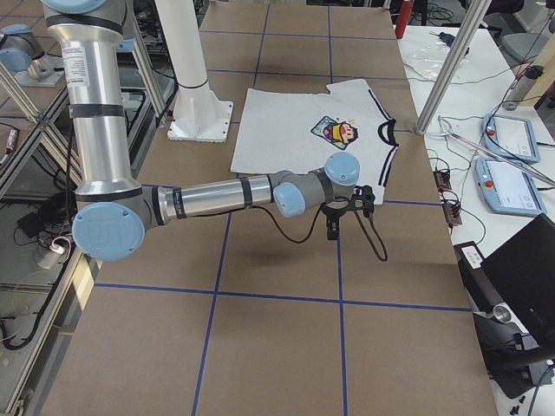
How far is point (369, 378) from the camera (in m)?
0.886
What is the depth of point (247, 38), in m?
1.911
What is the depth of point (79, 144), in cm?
57.2
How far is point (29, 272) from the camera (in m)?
1.838
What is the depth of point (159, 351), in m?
0.921
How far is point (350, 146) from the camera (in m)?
1.395
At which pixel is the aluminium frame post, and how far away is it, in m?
(471, 17), 1.025 m
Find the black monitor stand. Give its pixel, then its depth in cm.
(515, 360), 88.5 cm
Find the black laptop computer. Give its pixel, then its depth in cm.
(519, 273), 88.0 cm
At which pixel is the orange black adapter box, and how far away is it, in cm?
(441, 178), 138.3 cm
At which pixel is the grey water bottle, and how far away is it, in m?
(525, 75), 1.604 m
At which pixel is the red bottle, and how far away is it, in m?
(404, 14), 1.996 m
